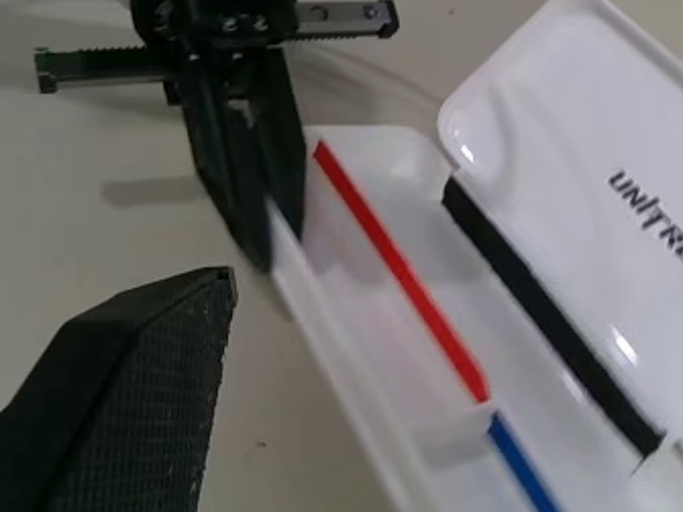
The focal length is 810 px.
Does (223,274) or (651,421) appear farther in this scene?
(651,421)

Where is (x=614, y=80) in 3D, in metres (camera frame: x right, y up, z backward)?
(0.108, 0.070, -0.307)

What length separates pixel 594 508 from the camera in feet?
0.79

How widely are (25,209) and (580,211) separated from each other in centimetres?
20.3

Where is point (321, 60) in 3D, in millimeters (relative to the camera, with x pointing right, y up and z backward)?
(-10, 101, -415)

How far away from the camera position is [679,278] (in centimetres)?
26.8

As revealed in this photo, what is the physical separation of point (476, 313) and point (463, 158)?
0.230 ft

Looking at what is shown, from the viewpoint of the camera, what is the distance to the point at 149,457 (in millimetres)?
78

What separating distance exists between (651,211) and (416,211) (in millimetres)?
95

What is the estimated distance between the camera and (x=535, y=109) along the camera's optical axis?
0.33m

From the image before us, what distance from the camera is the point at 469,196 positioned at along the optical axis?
0.32 metres

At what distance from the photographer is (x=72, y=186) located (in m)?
0.31

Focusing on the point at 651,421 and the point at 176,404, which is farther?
the point at 651,421

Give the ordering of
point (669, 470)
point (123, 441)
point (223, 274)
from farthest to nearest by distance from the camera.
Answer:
point (669, 470) → point (223, 274) → point (123, 441)

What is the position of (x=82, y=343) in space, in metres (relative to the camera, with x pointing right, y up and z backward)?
(-0.023, -0.008, -0.075)

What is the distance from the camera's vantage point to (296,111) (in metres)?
0.30

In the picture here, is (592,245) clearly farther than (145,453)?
Yes

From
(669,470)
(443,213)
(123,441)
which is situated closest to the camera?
(123,441)

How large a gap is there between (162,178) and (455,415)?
145 mm

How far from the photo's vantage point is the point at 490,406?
0.26 metres

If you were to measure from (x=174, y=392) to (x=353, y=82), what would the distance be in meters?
0.34

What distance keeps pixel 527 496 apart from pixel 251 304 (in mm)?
110

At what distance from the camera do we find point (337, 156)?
33.5 cm
